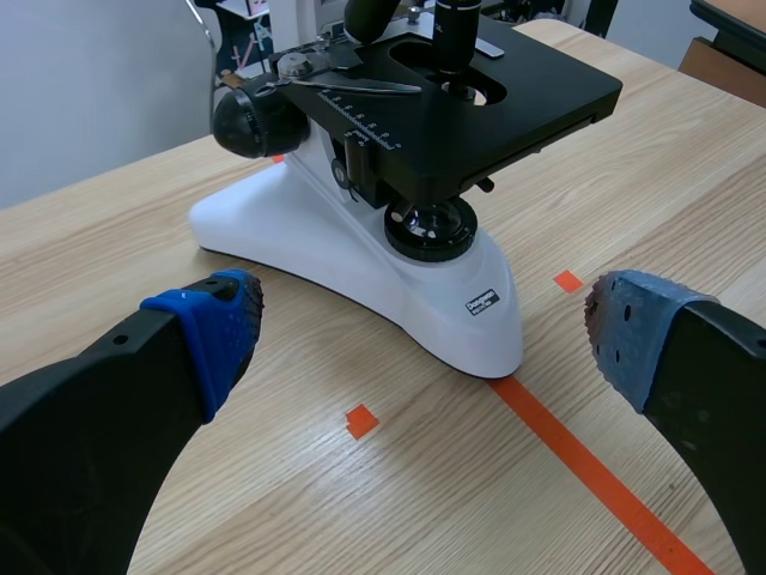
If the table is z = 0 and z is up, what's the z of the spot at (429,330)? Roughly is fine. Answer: The spot at (429,330) is 4 cm above the table.
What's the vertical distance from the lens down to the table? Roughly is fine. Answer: The camera is 31 cm above the table.
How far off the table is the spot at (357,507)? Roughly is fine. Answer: Measured up from the table, the spot at (357,507) is at 0 cm.
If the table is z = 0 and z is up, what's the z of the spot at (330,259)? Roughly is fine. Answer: Relative to the table, the height of the spot at (330,259) is 5 cm.
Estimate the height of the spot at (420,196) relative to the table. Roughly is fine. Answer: Relative to the table, the height of the spot at (420,196) is 18 cm.
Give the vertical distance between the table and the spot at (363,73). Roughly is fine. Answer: Relative to the table, the height of the spot at (363,73) is 19 cm.
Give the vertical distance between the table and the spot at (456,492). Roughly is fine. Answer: The spot at (456,492) is 0 cm above the table.
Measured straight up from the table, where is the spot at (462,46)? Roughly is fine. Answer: Measured up from the table, the spot at (462,46) is at 20 cm.
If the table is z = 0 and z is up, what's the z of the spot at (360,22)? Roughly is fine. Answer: Measured up from the table, the spot at (360,22) is at 21 cm.
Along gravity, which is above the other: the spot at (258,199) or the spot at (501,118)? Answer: Of the spot at (258,199) and the spot at (501,118), the spot at (501,118) is higher.
